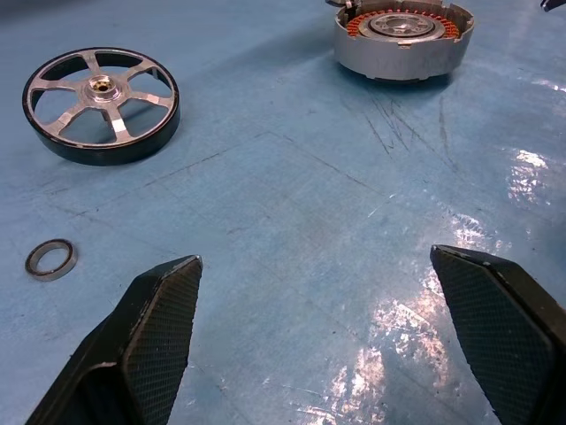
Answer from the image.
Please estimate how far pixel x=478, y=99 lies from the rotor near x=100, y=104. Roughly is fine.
0.23 metres
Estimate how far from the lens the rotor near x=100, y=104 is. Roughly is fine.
0.20 metres
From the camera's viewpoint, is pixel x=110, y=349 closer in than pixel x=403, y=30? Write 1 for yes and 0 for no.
1
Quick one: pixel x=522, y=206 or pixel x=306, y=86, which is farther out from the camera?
pixel x=306, y=86
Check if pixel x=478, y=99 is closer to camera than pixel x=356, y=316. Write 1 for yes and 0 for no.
0
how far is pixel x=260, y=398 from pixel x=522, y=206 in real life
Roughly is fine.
0.15 metres
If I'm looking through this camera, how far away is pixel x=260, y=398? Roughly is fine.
0.12 metres
